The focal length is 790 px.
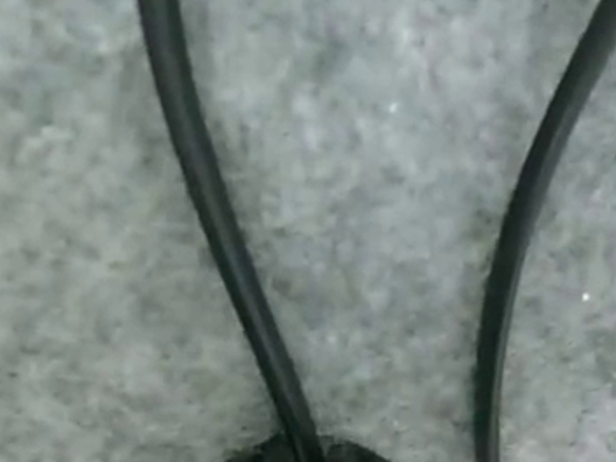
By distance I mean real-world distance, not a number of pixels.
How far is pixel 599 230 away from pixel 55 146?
2.94 inches

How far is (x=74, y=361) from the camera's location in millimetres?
105

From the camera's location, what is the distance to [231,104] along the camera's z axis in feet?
0.318

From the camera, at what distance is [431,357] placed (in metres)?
0.116

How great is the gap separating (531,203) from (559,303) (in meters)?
0.019

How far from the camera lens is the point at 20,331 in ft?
0.334

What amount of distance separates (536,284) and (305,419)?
0.039 m

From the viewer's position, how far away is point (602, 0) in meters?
0.100

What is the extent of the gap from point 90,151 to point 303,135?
26 mm

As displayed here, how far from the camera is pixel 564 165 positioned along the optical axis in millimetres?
109

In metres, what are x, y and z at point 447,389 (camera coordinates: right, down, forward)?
(0.021, 0.024, 0.118)

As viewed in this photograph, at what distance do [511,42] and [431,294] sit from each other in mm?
35

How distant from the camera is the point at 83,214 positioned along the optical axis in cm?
9.8

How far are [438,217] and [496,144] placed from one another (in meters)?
0.012

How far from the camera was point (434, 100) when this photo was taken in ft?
0.335

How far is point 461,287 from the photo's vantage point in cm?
11.2

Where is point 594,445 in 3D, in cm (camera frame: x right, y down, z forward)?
(4.8, 3.6, 12.8)

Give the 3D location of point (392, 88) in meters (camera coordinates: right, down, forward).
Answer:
(0.011, -0.018, 0.100)
